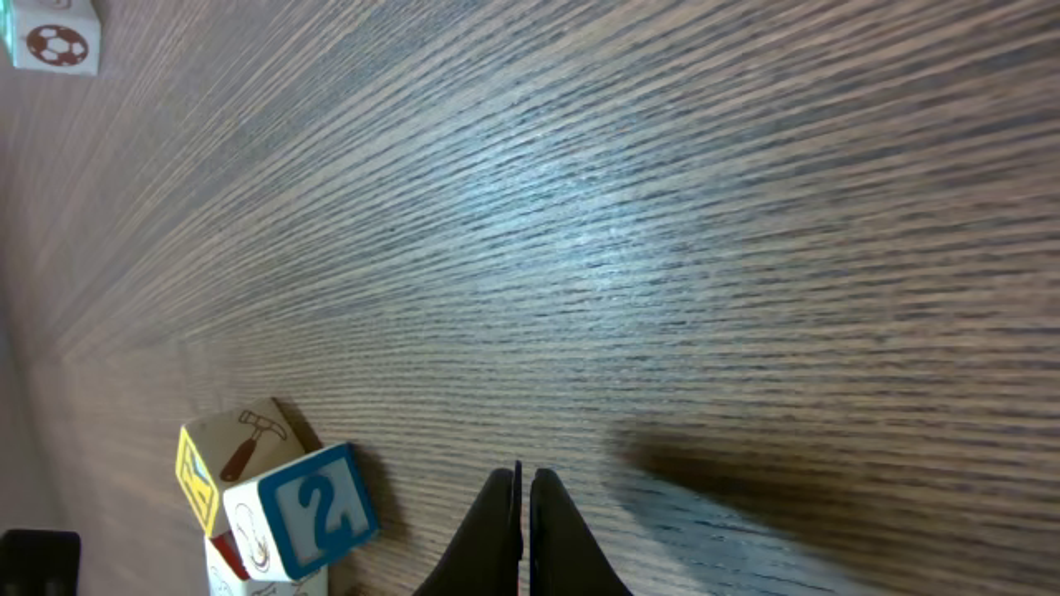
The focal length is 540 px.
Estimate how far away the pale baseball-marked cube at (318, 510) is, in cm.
15.3
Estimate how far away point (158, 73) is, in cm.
20.9
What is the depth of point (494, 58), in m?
0.10
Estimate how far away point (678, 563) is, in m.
0.10
